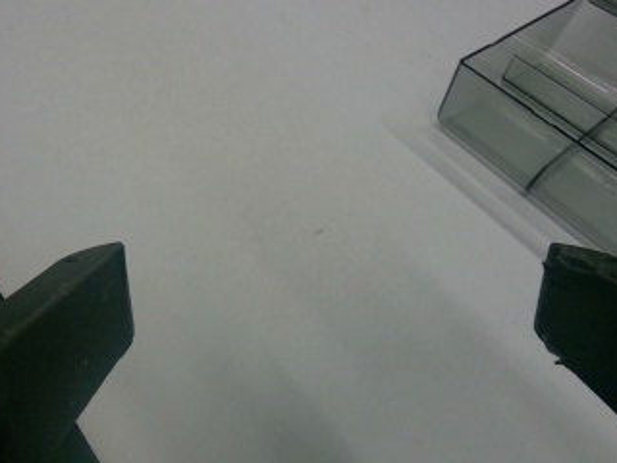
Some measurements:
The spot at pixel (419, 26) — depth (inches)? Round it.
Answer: Around 12 in.
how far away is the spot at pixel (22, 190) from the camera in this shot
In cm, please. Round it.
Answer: Around 19 cm.
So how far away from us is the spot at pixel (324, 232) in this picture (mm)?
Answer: Around 196 mm.
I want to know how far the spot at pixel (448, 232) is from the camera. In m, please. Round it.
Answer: Around 0.20 m.
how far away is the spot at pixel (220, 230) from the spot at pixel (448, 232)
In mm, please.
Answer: Around 108 mm.
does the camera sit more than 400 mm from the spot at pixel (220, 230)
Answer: No.
